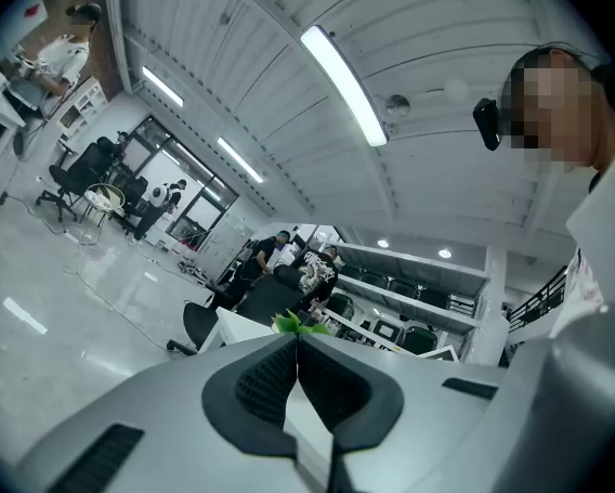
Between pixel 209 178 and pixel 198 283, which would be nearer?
pixel 198 283

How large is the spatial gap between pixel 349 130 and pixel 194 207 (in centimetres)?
448.2

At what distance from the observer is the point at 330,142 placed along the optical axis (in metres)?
2.231

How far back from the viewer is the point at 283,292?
4.546ft

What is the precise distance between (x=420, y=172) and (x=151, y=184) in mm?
5958

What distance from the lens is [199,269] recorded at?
13.346ft

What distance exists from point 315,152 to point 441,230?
7.815 feet

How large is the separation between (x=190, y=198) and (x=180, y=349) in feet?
14.641

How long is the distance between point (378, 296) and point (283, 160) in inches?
116.98

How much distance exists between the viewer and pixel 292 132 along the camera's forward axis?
2366mm

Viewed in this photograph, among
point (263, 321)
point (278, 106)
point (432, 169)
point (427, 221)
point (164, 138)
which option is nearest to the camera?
point (263, 321)

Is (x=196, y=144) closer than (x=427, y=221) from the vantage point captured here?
No

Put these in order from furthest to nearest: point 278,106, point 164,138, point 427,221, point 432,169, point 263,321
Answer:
point 164,138 → point 427,221 → point 278,106 → point 432,169 → point 263,321

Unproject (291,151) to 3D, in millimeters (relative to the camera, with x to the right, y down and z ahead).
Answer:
(-267, -1743, 2763)

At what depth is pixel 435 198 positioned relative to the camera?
2.042 m

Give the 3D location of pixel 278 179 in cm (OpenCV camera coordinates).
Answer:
(-63.2, -152.0, 352.8)

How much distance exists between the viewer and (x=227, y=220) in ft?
14.875

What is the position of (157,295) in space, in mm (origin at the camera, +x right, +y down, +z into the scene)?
(-2021, 651, 1668)

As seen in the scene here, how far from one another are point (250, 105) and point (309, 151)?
49.63 inches

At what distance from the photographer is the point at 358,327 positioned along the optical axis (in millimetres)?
1530

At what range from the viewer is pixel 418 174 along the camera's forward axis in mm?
1911

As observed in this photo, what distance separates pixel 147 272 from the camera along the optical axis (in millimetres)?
1975

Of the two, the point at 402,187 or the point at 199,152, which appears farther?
the point at 199,152
